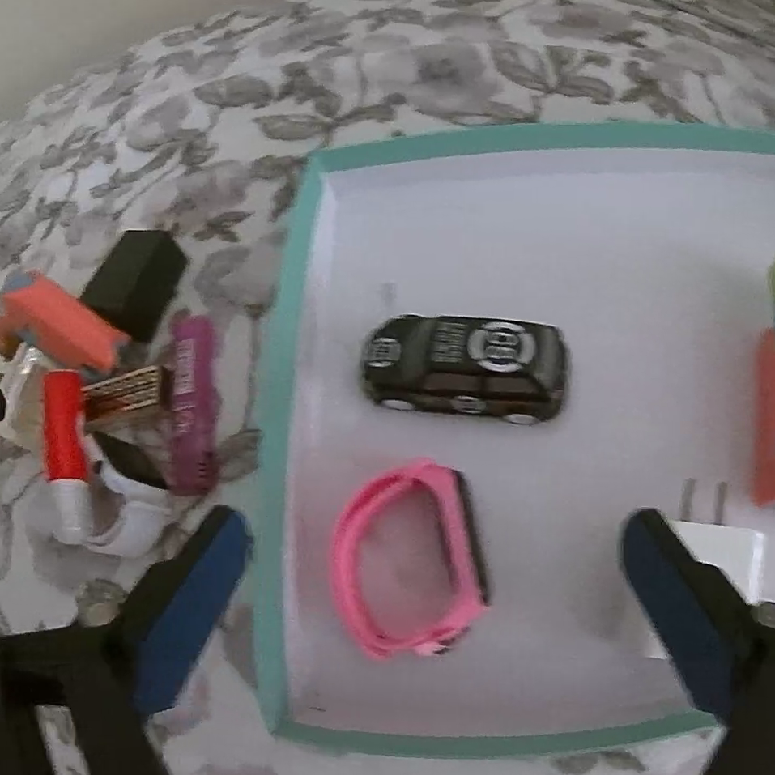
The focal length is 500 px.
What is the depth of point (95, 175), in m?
0.29
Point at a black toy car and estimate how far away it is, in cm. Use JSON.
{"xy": [482, 367], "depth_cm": 15.6}
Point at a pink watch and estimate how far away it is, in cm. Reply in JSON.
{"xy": [423, 473], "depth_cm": 15.5}
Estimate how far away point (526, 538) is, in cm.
15.9
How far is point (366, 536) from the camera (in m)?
0.17
